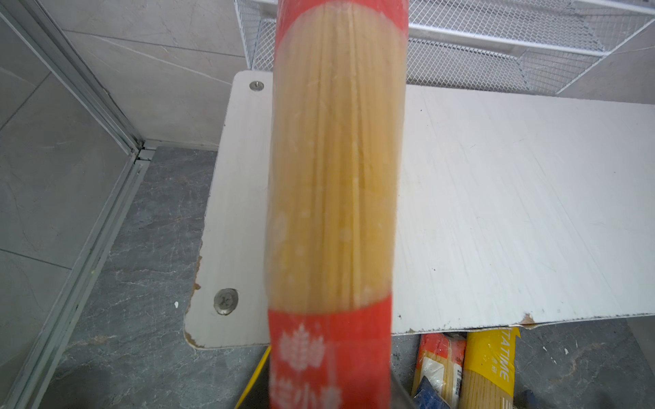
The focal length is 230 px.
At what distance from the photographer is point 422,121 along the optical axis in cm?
20.4

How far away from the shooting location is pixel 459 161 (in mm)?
187

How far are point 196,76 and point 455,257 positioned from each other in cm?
50.6

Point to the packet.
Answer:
(333, 184)

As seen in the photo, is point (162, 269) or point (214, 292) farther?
point (162, 269)

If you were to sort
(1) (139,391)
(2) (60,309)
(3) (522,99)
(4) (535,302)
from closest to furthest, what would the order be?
(4) (535,302)
(3) (522,99)
(1) (139,391)
(2) (60,309)

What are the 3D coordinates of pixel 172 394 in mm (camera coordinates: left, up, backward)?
(243, -294, -359)

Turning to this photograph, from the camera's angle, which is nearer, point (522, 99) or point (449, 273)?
point (449, 273)

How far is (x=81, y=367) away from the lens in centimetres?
36.0

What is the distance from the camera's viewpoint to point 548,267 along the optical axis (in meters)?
0.15

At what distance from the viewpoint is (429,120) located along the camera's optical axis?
0.21m

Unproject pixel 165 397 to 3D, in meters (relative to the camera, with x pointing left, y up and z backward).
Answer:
(0.251, -0.296, -0.357)

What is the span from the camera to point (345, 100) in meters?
0.07

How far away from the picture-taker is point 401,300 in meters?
0.13

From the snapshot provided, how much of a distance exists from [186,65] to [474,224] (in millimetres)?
507

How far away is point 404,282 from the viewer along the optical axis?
5.37 inches

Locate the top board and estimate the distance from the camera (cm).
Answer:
(513, 212), 17.1 cm

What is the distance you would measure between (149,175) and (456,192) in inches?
23.95

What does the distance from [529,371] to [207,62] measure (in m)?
0.81
